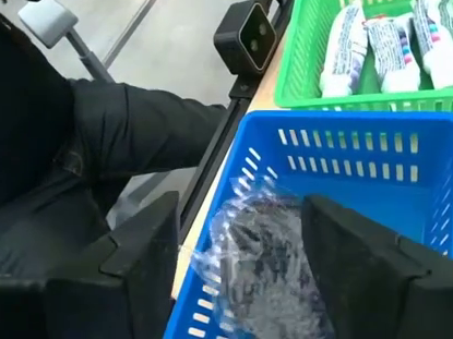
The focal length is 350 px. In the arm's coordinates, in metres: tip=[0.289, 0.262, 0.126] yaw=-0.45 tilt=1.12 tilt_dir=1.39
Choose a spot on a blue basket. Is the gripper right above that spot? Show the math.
Blue basket: pixel (350, 143)
Where the gripper would land: (330, 302)
Gap right in the image: about 0.037 m
Gap up in the image: about 0.069 m
Image right, in the arm's axes = (cos(yaw), sin(yaw)) = (cos(-0.45), sin(-0.45)) = (0.900, -0.435)
Image up, in the arm's axes = (-sin(yaw), cos(yaw)) = (0.435, 0.900)
Move = gap right * image right + gap up * image up = 0.037 * (0.900, -0.435) + 0.069 * (0.435, 0.900) = (0.063, 0.046) m
New position = tip + move = (0.289, 0.262) + (0.063, 0.046) = (0.352, 0.308) m
Distance to move = sqrt(0.063^2 + 0.046^2) = 0.078 m
Lined up (within 0.02 m)? 0.078 >= 0.02, so no
